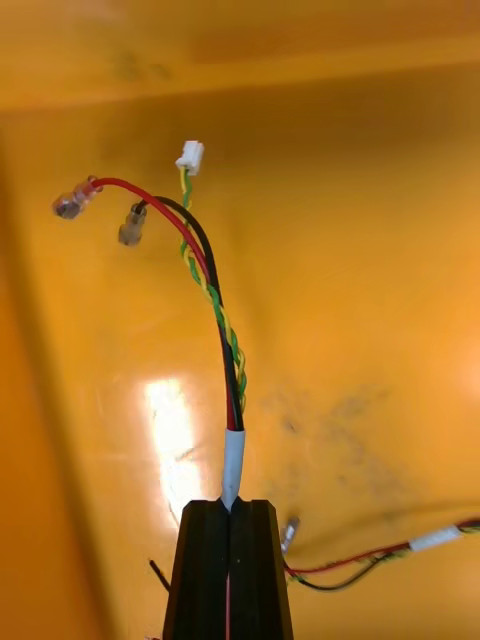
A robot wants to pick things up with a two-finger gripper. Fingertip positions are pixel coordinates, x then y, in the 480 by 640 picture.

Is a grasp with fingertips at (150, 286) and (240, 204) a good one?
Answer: Yes

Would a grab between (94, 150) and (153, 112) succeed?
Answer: No

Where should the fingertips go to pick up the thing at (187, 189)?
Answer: [[163, 256], [219, 219]]

